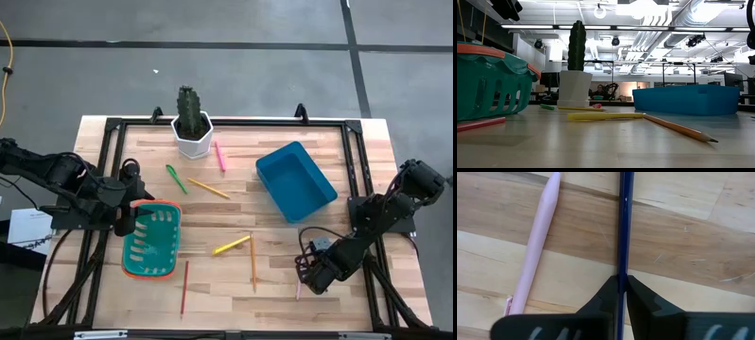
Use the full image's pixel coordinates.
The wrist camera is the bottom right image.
measured depth of the pale pink stick at (x=539, y=242): 9.9 centimetres
point (x=488, y=328) depth value: 13.5 centimetres
closest to lens, point (x=568, y=282) or the thin dark blue pencil at (x=624, y=228): the thin dark blue pencil at (x=624, y=228)
viewer distance to point (x=610, y=294): 7.5 centimetres
distance from camera to point (x=712, y=292): 12.3 centimetres
range to point (x=636, y=265): 11.0 centimetres
depth to point (x=596, y=199): 9.1 centimetres
